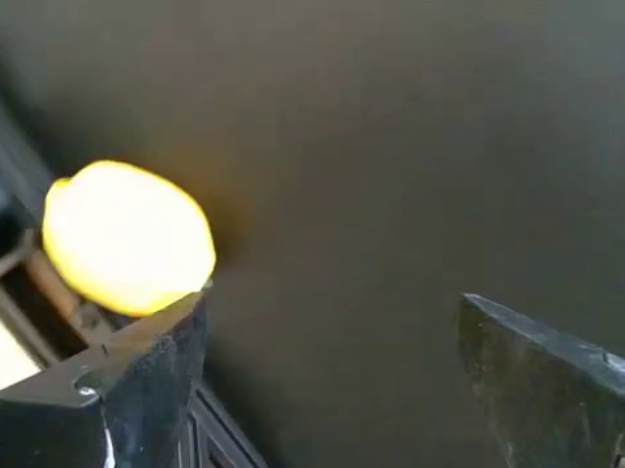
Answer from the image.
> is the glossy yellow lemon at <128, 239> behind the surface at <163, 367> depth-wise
yes
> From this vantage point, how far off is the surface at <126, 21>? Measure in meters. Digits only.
0.18
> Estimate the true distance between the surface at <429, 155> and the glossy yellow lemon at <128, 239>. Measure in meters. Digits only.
0.14
